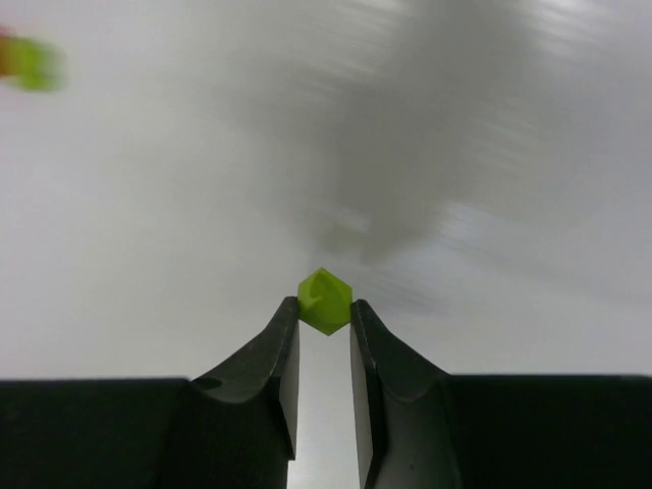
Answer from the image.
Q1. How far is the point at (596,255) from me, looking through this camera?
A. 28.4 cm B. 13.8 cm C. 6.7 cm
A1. B

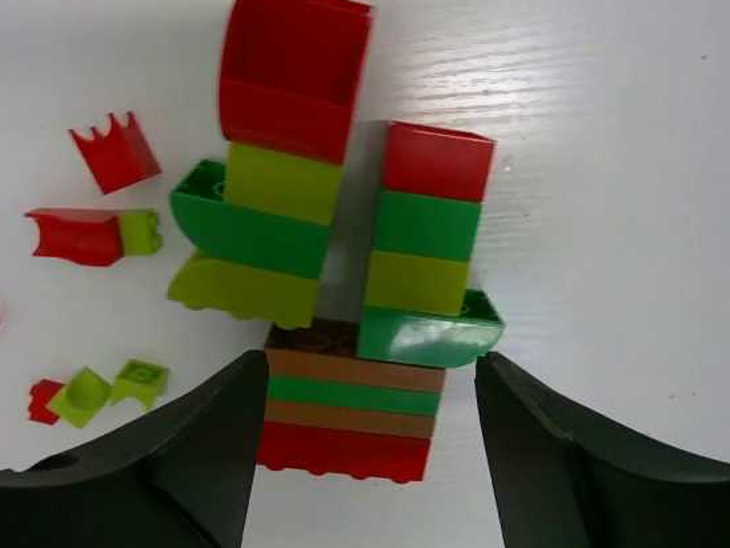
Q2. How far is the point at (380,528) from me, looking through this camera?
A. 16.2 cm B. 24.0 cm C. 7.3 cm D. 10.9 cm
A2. B

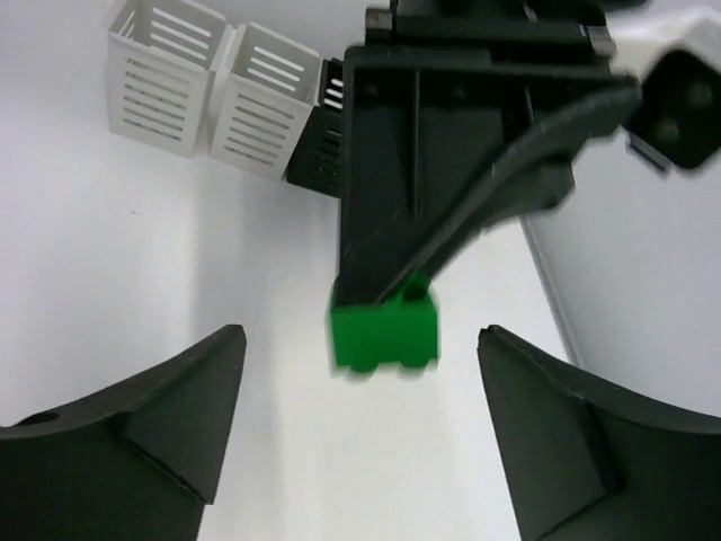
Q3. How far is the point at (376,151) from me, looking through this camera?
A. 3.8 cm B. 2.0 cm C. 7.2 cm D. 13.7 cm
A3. D

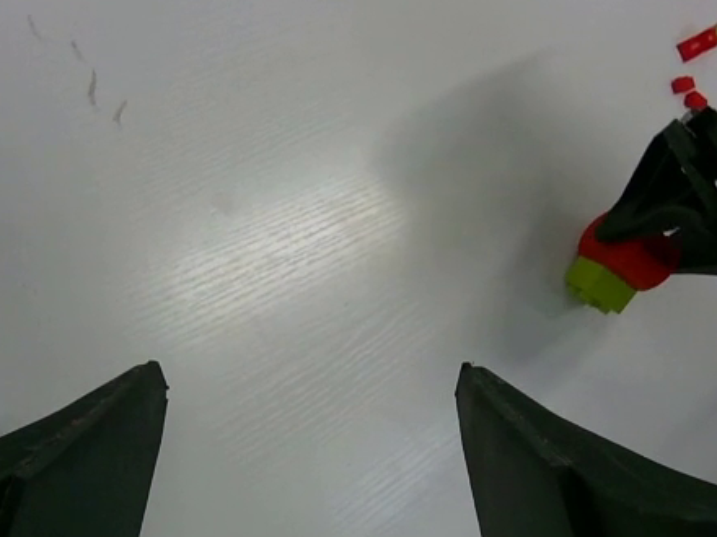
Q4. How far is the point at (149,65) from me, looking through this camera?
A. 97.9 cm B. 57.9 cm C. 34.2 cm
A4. C

